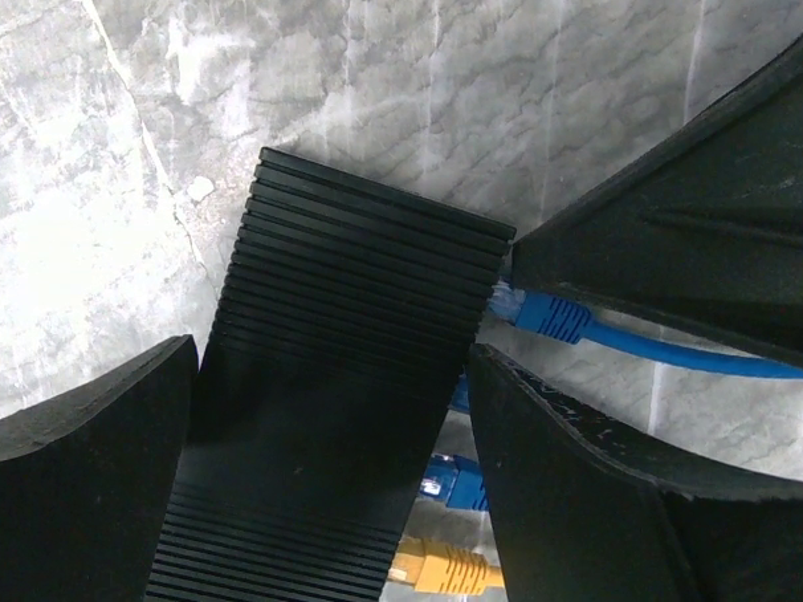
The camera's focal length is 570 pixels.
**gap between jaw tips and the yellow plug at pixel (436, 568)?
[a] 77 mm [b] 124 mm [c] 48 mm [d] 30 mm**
[a] 77 mm

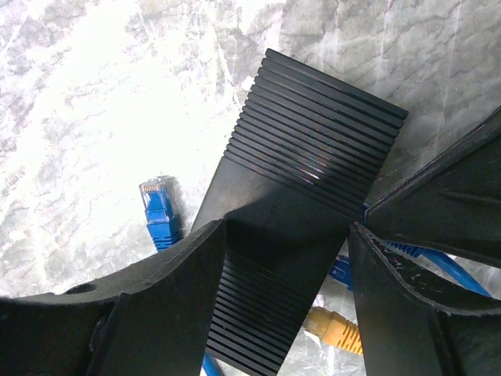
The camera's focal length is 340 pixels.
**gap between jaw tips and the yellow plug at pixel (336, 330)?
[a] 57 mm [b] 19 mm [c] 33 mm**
[a] 57 mm

